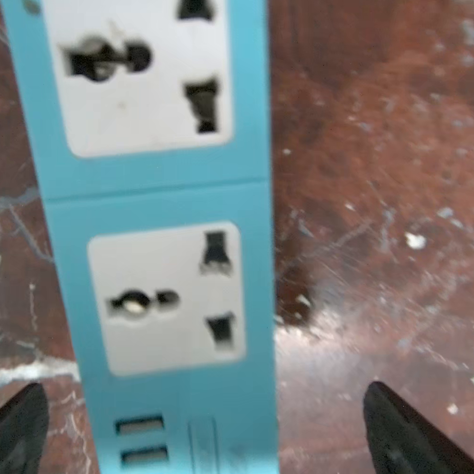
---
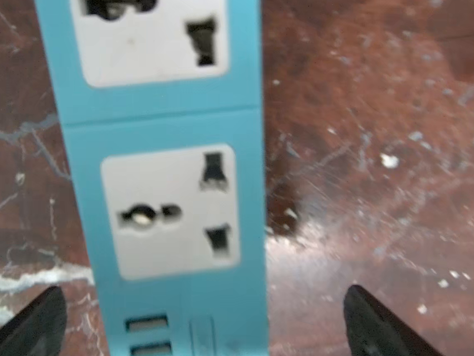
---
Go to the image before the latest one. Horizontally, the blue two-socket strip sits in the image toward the left.
